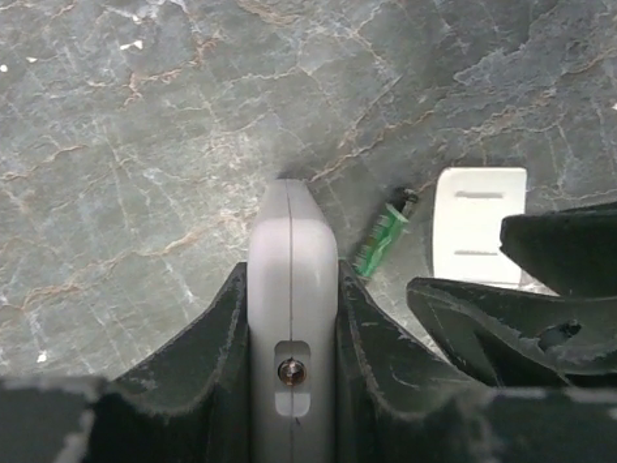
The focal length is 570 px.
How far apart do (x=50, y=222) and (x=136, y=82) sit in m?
0.074

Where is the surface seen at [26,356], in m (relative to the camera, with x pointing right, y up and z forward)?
(-0.133, -0.059, 0.266)

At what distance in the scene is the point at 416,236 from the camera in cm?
23.1

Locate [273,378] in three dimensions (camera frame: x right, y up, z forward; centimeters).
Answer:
(-0.6, -2.6, 10.0)

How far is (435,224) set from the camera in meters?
0.225

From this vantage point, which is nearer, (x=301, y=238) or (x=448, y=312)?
(x=301, y=238)

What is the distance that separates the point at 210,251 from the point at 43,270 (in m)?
0.079

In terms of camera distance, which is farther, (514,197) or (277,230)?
(514,197)

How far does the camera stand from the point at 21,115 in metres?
0.236

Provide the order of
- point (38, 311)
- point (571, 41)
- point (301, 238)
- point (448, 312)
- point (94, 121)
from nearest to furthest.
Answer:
point (301, 238) → point (448, 312) → point (571, 41) → point (94, 121) → point (38, 311)

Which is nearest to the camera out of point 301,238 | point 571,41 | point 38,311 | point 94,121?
point 301,238

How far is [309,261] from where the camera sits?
0.099 m

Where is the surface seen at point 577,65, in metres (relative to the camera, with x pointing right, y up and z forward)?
(0.100, 0.062, 0.207)

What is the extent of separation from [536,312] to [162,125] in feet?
0.548

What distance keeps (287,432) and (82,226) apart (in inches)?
6.99

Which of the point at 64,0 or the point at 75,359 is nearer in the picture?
the point at 64,0

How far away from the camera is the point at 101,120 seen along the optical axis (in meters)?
0.232

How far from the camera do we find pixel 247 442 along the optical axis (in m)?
0.107

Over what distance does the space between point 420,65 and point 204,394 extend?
174 millimetres

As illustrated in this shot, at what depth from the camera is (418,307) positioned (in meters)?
0.171

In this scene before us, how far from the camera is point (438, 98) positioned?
0.216 metres

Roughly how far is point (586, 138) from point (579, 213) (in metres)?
0.074

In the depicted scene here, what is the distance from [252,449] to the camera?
10.2 cm
